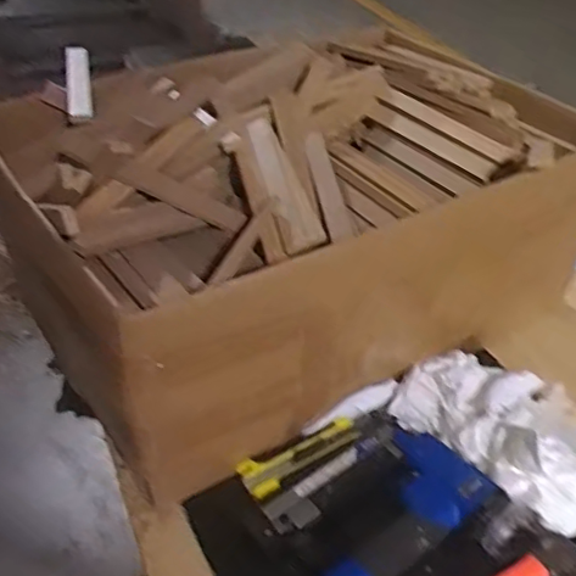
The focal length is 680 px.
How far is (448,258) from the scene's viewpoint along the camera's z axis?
0.585m

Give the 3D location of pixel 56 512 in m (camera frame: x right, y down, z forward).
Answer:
(-0.490, 0.475, 1.443)

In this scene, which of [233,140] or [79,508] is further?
[79,508]

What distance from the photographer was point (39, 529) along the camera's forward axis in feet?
4.729

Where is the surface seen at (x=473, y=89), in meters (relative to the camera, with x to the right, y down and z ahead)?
(0.211, -0.226, 0.786)

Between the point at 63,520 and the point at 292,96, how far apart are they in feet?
3.535

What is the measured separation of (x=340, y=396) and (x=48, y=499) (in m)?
1.067

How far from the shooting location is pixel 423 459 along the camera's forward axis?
0.598 m

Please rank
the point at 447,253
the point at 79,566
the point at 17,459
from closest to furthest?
1. the point at 447,253
2. the point at 79,566
3. the point at 17,459

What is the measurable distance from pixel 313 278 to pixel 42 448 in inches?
49.14

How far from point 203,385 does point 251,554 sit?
0.149 meters

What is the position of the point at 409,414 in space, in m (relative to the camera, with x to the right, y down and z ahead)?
(0.116, 0.121, 0.647)

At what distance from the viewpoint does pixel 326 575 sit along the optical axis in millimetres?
528

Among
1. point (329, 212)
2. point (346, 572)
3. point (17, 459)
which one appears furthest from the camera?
point (17, 459)

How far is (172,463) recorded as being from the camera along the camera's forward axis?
56.2 centimetres

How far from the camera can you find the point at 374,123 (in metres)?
0.792

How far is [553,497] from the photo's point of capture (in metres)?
0.558

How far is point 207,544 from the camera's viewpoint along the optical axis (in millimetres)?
559

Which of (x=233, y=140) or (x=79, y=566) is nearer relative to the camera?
(x=233, y=140)

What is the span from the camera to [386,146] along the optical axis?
79.0cm

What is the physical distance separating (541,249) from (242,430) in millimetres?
374

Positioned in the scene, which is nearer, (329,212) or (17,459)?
(329,212)

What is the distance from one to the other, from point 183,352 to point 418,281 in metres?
0.212
